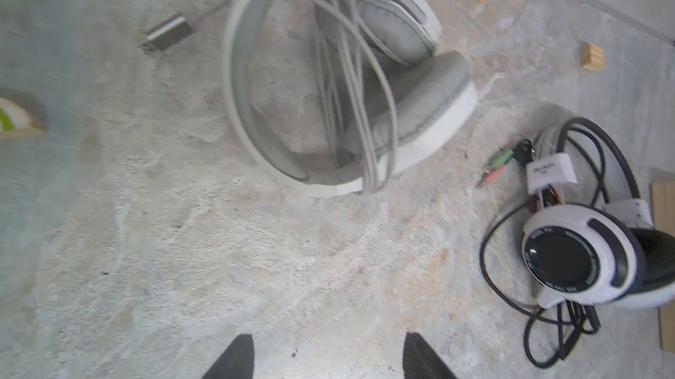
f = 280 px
State whether the white headphones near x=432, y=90 lies to the right or left of the striped semicircle as seen in the image. right
The gripper should steer clear of the striped semicircle. Does that mean moving down or up in the image? down
